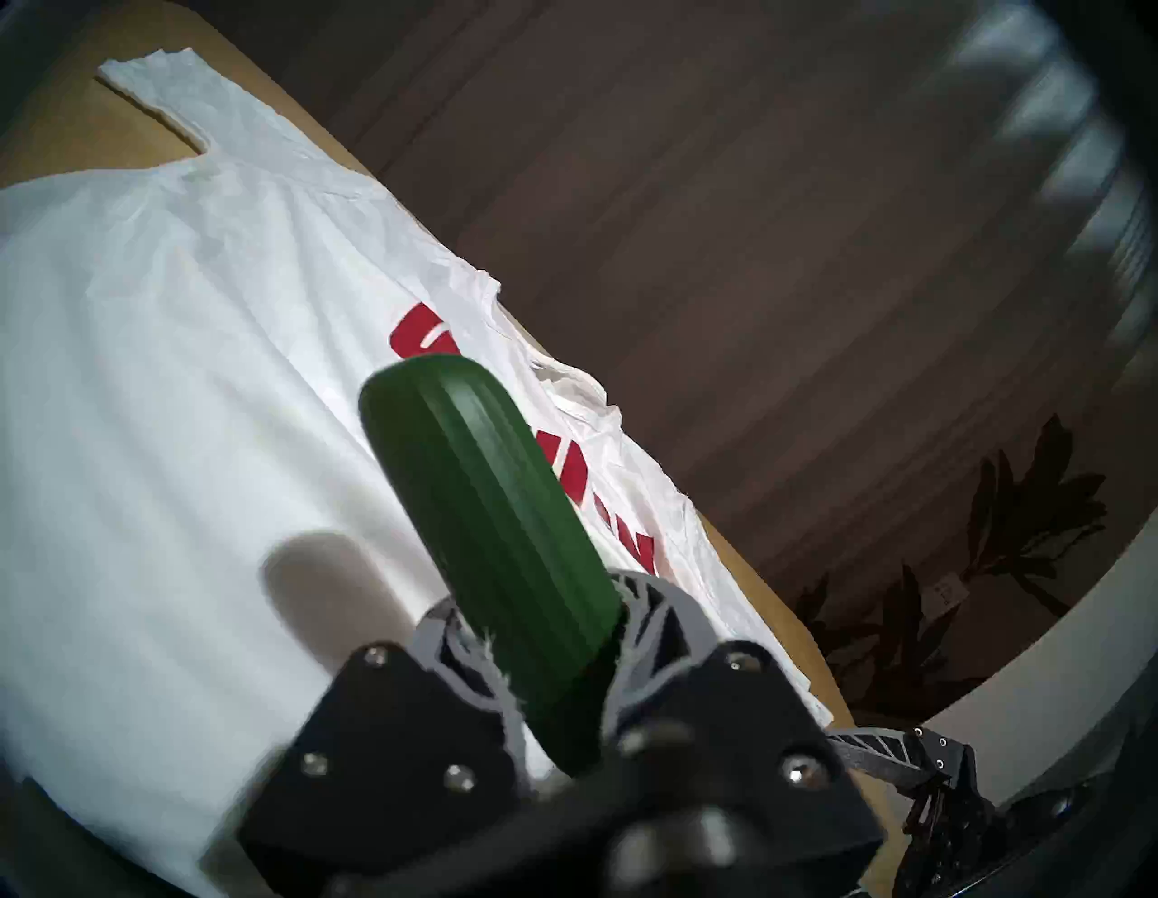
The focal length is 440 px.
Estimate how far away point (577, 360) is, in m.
1.094
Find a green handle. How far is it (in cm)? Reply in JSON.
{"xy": [460, 456], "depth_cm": 8.1}
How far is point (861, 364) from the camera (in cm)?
102.9
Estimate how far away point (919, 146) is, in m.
0.835
